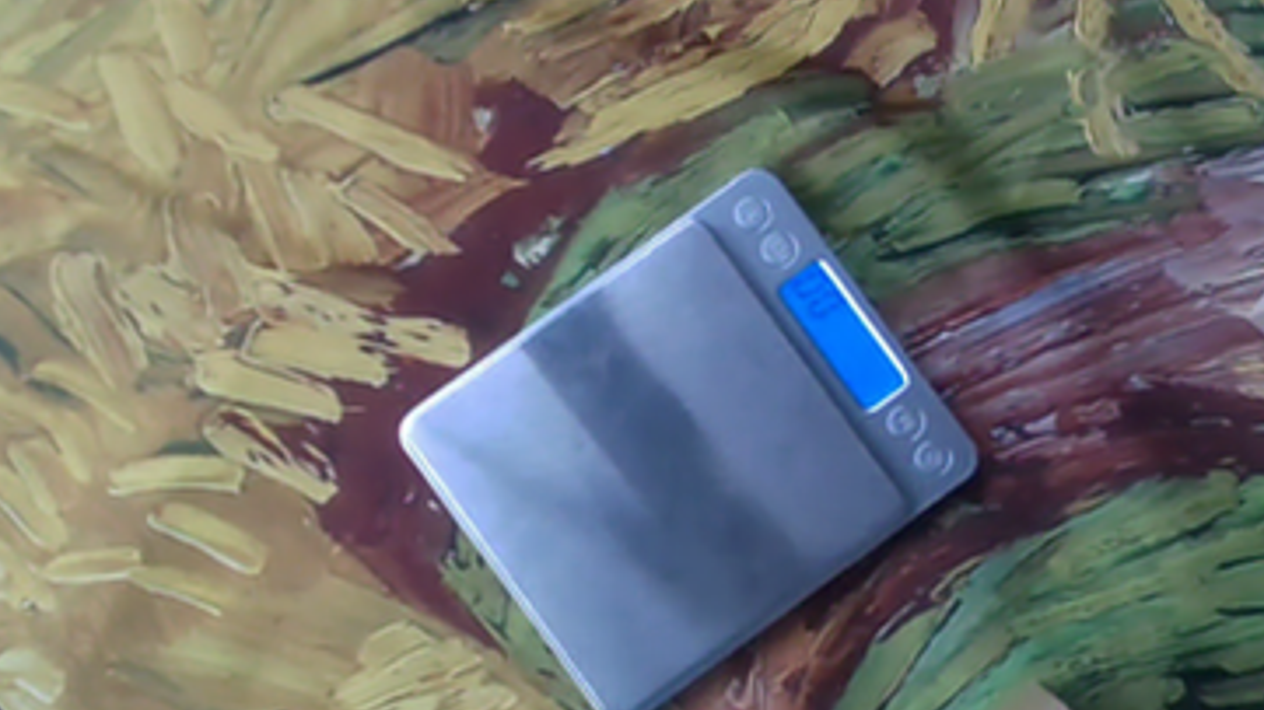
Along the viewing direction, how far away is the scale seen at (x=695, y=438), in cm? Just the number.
43.0

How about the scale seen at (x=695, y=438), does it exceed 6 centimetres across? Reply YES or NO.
YES

